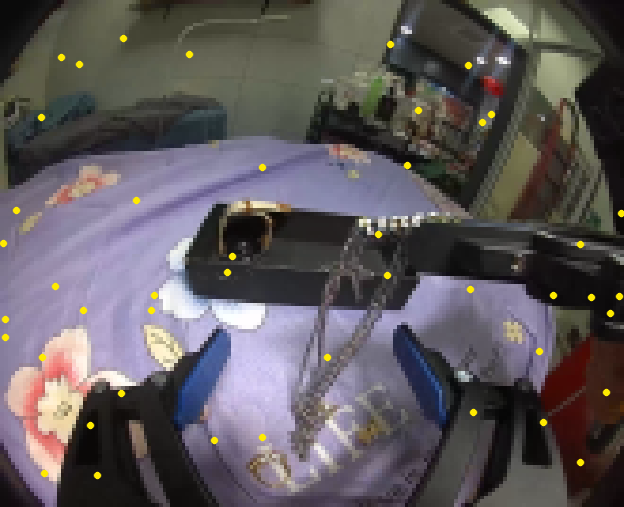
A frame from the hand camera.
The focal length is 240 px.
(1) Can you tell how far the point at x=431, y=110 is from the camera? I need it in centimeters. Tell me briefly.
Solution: Its depth is about 326.0 cm.
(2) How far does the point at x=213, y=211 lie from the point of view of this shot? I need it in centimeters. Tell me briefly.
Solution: About 22.3 cm.
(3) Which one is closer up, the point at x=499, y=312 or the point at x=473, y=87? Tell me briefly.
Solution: The point at x=499, y=312 is closest.
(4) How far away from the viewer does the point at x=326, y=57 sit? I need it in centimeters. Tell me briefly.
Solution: That's 95.4 cm.
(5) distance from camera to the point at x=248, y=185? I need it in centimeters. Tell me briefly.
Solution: 34.5 cm from the camera.
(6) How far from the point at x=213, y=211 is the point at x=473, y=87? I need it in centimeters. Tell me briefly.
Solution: Around 511.4 cm, point to point.
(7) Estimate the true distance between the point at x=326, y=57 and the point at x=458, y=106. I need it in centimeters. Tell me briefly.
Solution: roughly 381.1 cm
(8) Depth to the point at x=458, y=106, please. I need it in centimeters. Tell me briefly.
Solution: Close to 309.0 cm.
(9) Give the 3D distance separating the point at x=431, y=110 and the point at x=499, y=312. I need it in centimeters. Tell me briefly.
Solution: Estimated: 455.3 cm.
